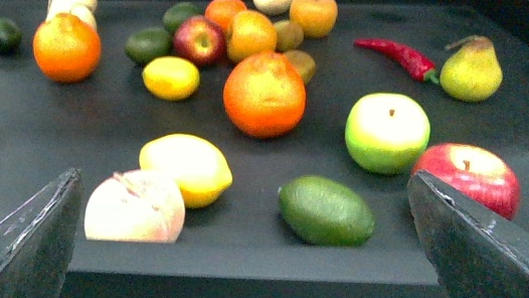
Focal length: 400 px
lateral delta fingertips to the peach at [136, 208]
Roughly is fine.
left 6 cm
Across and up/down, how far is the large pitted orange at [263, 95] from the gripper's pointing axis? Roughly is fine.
right 5 cm, down 16 cm
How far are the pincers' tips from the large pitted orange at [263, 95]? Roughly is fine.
around 36 cm
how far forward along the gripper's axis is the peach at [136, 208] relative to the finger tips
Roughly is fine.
around 15 cm
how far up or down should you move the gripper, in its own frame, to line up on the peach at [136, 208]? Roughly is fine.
down 16 cm
